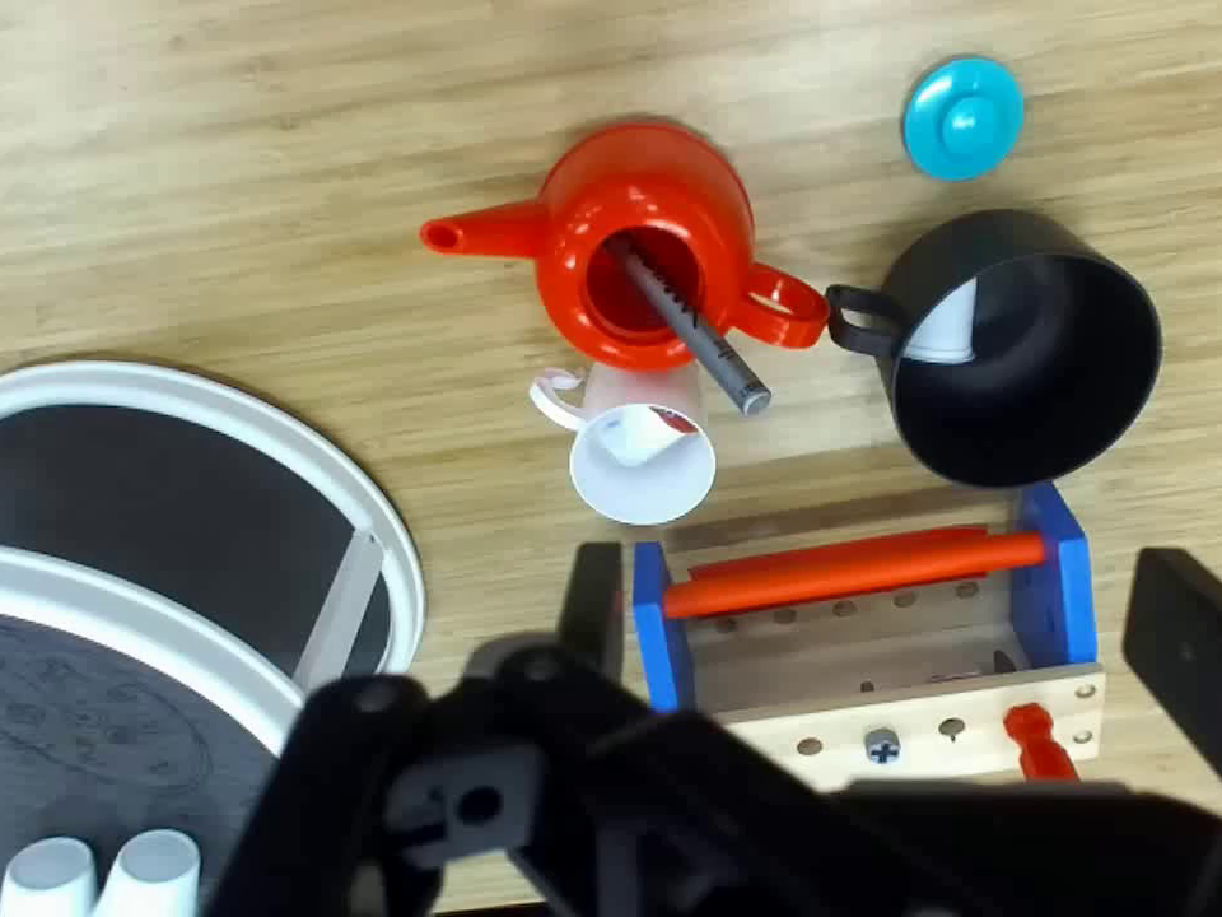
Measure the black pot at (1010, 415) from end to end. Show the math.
Real span ≈ 14.1 cm
Edges: (940, 227), (1075, 468)
Span in pixels = √((1075 − 940)² + (468 − 227)²) = 276 px
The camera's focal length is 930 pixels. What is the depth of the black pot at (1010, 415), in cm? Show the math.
Depth = focal length × real span ÷ span in pixels = 930 × 14.1 ÷ 276 = 47.5 cm
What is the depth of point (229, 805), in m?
0.456
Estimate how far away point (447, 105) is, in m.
0.452
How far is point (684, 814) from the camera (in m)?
0.084
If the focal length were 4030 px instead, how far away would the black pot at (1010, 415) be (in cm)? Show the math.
Depth = focal length × real span ÷ span in pixels = 4030 × 14.1 ÷ 276 = 205.9 cm
